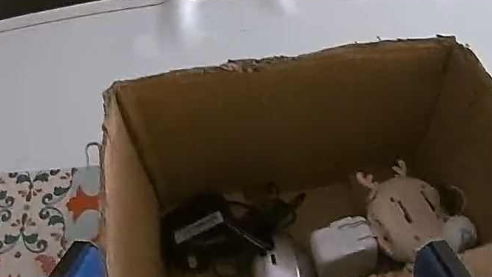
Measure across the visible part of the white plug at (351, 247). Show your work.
Physical span ≈ 4.6 cm
Edge pixels: (312, 259), (376, 240)
Span in the image = √((376 − 312)² + (259 − 240)²) = 67 px
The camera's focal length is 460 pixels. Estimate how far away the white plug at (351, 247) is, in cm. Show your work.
Depth = focal length × physical span / span in the image = 460 × 4.6 / 67 = 31.6 cm
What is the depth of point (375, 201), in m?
0.323
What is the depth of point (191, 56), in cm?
51.9
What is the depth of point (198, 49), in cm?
52.5
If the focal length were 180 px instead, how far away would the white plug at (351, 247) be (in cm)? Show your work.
Depth = focal length × physical span / span in the image = 180 × 4.6 / 67 = 12.4 cm
